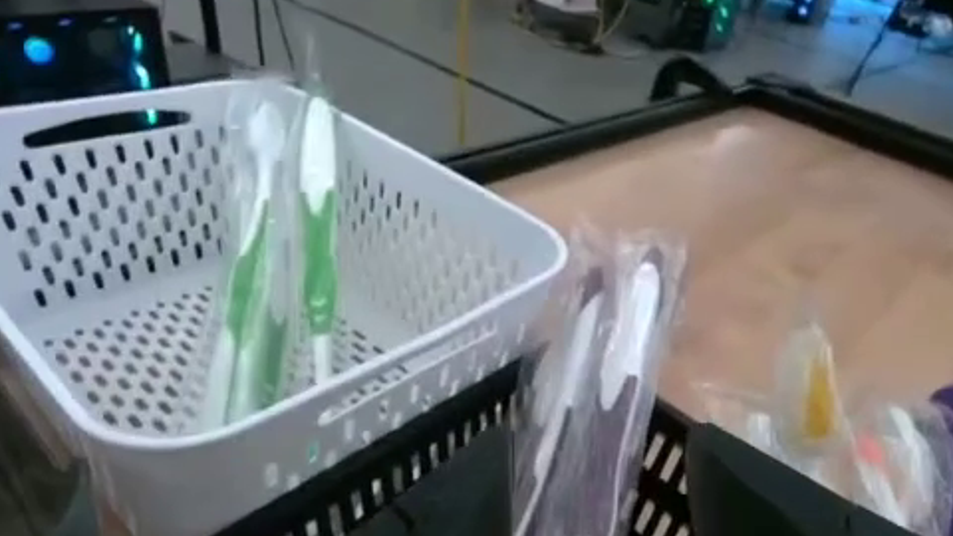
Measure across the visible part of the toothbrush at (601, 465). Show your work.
True size ≈ 1.2 cm
Endpoints: (584, 462), (631, 472)
Size in pixels = √((631 - 584)² + (472 - 462)²) = 48 px
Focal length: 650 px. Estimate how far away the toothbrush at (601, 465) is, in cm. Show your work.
Distance = focal length × true size / size in pixels = 650 × 1.2 / 48 = 16.2 cm
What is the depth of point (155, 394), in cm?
24.3
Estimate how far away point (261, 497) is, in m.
0.152
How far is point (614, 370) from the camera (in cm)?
18.3
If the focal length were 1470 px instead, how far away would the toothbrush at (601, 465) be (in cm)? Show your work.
Distance = focal length × true size / size in pixels = 1470 × 1.2 / 48 = 36.8 cm
